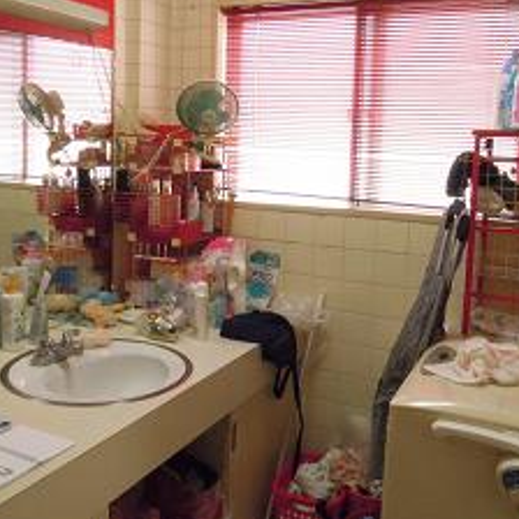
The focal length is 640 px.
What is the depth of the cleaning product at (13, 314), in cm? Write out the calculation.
Edges: (12, 270), (12, 347)
True size ≈ 22.4 cm
Apparent size = 347 − 270 = 77 px
Distance = focal length × true size / apparent size = 640 × 22.4 / 77 = 186.2 cm
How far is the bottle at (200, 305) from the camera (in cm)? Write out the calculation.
Edges: (200, 280), (200, 338)
True size ≈ 18.5 cm
Apparent size = 338 − 280 = 58 px
Distance = focal length × true size / apparent size = 640 × 18.5 / 58 = 204.1 cm
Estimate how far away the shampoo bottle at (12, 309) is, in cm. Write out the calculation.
Edges: (12, 270), (12, 347)
True size ≈ 22.4 cm
Apparent size = 347 − 270 = 77 px
Distance = focal length × true size / apparent size = 640 × 22.4 / 77 = 186.2 cm
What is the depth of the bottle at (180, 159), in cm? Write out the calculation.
Edges: (179, 144), (178, 174)
True size ≈ 10.8 cm
Apparent size = √((179 − 178)² + (174 − 144)²) = 30 px
Distance = focal length × true size / apparent size = 640 × 10.8 / 30 = 230.4 cm
